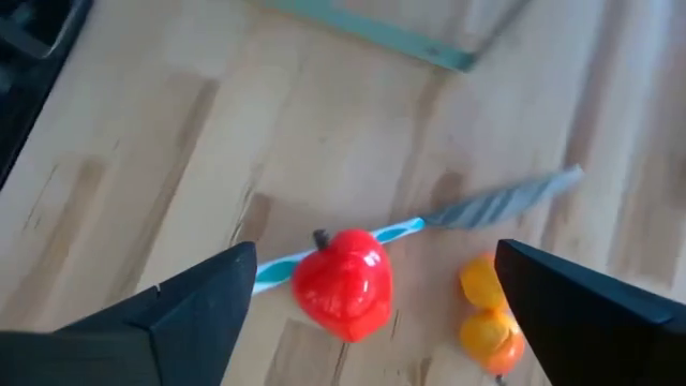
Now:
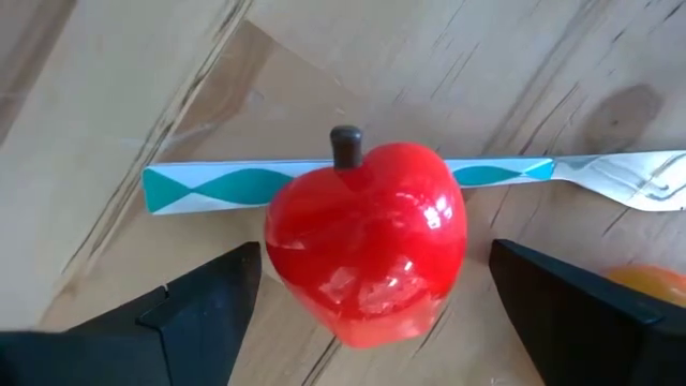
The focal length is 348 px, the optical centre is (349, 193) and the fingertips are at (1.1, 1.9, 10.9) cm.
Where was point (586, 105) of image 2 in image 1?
[429, 187]
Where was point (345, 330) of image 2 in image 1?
[346, 331]
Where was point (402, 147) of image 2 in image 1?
[347, 231]
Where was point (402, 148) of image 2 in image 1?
[347, 232]
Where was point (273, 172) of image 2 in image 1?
[290, 261]
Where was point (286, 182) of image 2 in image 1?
[296, 264]
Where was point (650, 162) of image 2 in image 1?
[469, 205]
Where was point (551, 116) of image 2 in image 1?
[415, 196]
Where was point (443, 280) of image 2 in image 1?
[384, 292]
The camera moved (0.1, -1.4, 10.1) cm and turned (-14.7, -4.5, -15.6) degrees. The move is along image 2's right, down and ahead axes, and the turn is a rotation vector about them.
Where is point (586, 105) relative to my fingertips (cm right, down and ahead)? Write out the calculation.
Match in image 1: (429, 187)
Lens distortion: small
Without the rotation = (429, 187) rotated by (14.7, 4.5, 15.6) degrees = (472, 123)
Parallax in x = 472 − 586 = -114 px
Pixels from centre = 472 − 349 = 123 px
Depth = (focal length × move right − pixels from centre × move ahead) ÷ parallax = (348 × 0.1 − 123 × 10.1) ÷ (-114) = (34.8 − 1242.3) ÷ (-114) = -1207.5 ÷ (-114) = 10.6 cm
Right of the camera = (x − centre x) × depth ÷ focal length = (586 − 349) × 10.6 ÷ 348 = 7.2 cm
Down from the camera = (y − centre y) × depth ÷ focal length = (105 − 193) × 10.6 ÷ 348 = -2.7 cm
Offset = (right, down, depth) − fingertips = (7.2, -2.7, 10.6) − (1.1, 1.9, 10.9) = (6.1, -4.6, -0.3) cm
If I closed now, would that point be between the fingertips? no
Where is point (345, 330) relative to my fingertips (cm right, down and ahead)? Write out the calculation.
Match in image 1: (346, 331)
Lens distortion: small
Without the rotation = (346, 331) rotated by (14.7, 4.5, 15.6) degrees = (349, 234)
Parallax in y = 234 − 330 = -96 px
Pixels from centre = 234 − 193 = 41 px
Depth = (focal length × move down − pixels from centre × move ahead) ÷ parallax = (348 × (-1.4) − 41 × 10.1) ÷ (-96) = (-487.2 − 414.1) ÷ (-96) = -901.3 ÷ (-96) = 9.4 cm
Right of the camera = (x − centre x) × depth ÷ focal length = (345 − 349) × 9.4 ÷ 348 = -0.1 cm
Down from the camera = (y − centre y) × depth ÷ focal length = (330 − 193) × 9.4 ÷ 348 = 3.7 cm
Offset = (right, down, depth) − fingertips = (-0.1, 3.7, 9.4) − (1.1, 1.9, 10.9) = (-1.2, 1.8, -1.5) cm
If I closed now, would that point be between the fingertips? maybe
